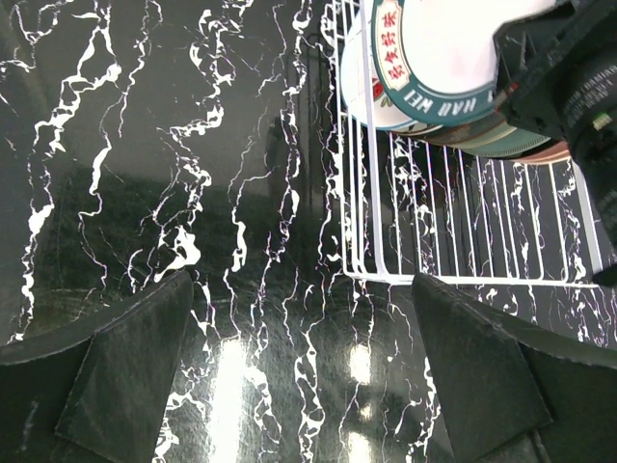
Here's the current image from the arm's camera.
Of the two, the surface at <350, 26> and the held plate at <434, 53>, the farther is the surface at <350, 26>.
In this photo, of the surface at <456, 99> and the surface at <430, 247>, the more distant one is the surface at <430, 247>.
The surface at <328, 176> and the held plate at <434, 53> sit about 6.8 in from each other.
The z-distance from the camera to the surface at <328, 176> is 17.7 in.
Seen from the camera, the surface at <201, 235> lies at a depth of 14.8 in.
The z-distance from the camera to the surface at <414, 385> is 17.1 in.
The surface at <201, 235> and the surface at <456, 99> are 10.5 in apart.
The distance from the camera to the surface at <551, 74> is 7.8 in.
